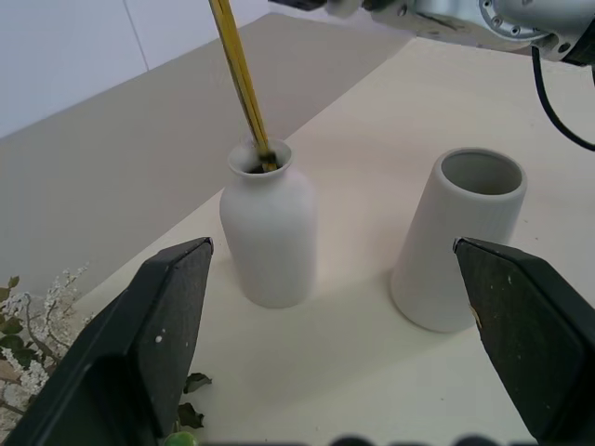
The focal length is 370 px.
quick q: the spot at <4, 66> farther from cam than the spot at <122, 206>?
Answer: yes
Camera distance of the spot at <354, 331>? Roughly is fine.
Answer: 12 inches
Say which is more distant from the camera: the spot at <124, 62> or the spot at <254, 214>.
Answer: the spot at <124, 62>
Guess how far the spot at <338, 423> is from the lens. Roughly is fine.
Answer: 10 inches
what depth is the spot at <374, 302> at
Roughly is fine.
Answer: 13 inches
